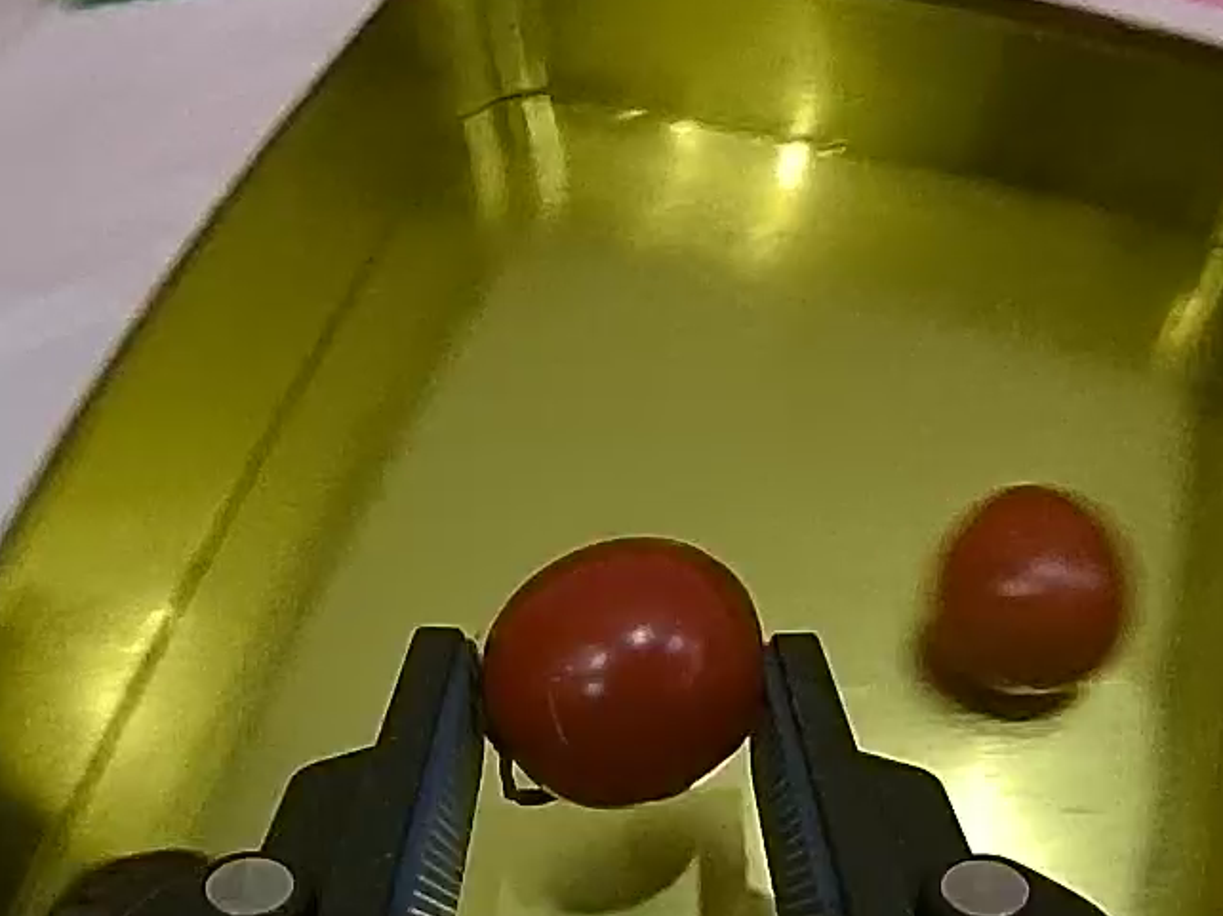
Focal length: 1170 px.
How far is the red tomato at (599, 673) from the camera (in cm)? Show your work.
Actual span: about 2.7 cm
Endpoints: (482, 673), (759, 673)
Span in the image = 759 - 482 = 277 px
Distance from the camera = focal length * actual span / span in the image = 1170 * 2.7 / 277 = 11.4 cm
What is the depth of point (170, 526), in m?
0.182
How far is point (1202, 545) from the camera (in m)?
0.181
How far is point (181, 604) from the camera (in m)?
0.189
